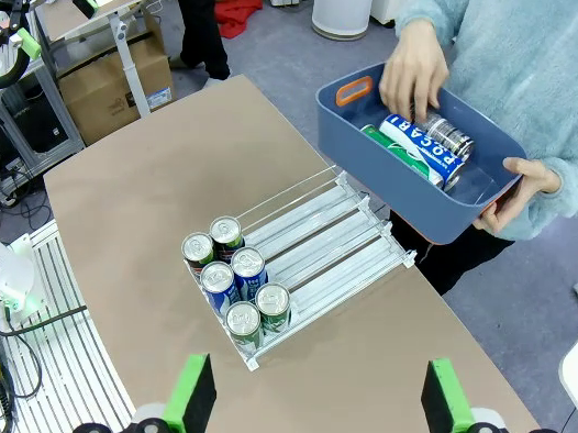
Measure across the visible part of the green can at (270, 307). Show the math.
Real size ~ 4.5 cm
Edges: (259, 308), (289, 306)
Size in the image = sqrt((289 - 259)**2 + (308 - 306)**2) = 30 px
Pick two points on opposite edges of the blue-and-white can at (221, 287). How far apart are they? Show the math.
Real size ~ 4.5 cm
Edges: (206, 294), (234, 282)
Size in the image = sqrt((234 - 206)**2 + (294 - 282)**2) = 30 px
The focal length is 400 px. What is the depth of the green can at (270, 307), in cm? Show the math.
Distance from the camera = focal length * real size / size in the image = 400 * 4.5 / 30 = 60.0 cm
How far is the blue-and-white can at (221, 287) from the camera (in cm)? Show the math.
Distance from the camera = focal length * real size / size in the image = 400 * 4.5 / 30 = 60.0 cm
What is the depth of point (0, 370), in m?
0.700
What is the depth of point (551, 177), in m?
0.469
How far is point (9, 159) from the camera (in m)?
1.563
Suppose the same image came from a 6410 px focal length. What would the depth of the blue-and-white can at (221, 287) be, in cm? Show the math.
Distance from the camera = focal length * real size / size in the image = 6410 * 4.5 / 30 = 961.5 cm
